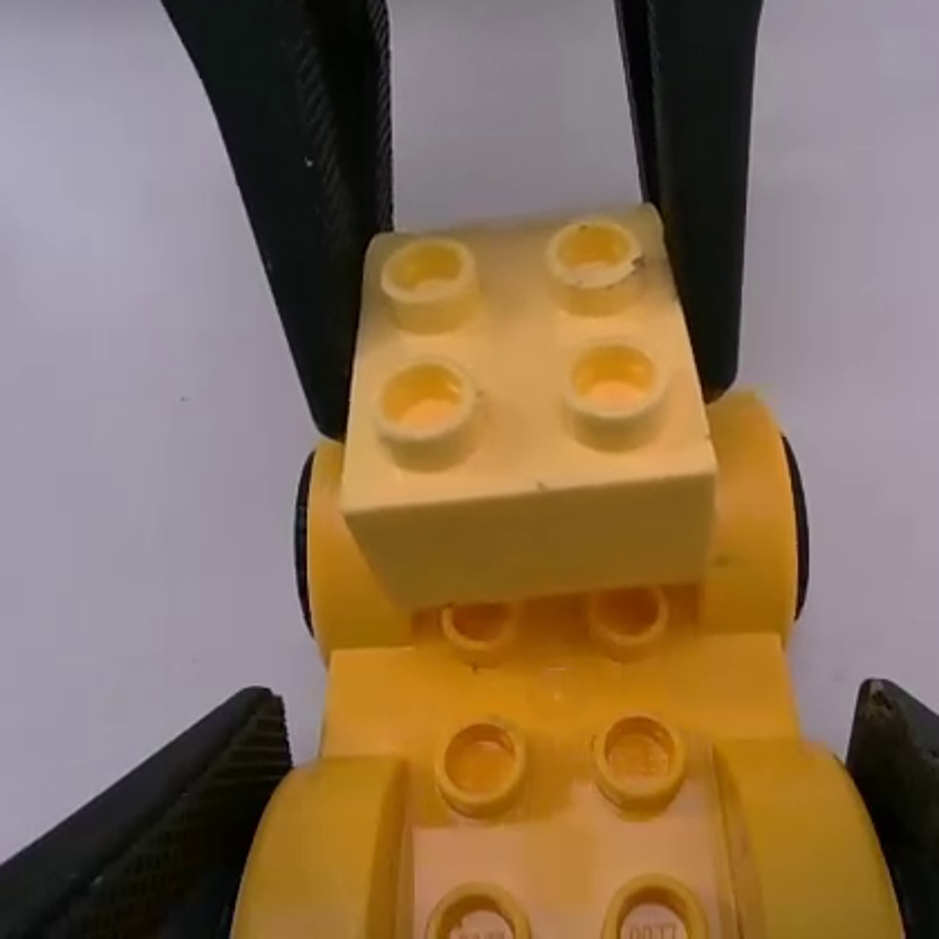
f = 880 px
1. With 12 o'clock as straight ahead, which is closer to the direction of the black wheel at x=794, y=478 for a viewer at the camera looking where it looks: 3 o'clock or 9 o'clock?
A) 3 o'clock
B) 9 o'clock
A
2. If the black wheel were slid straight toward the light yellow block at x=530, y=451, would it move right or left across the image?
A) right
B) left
B
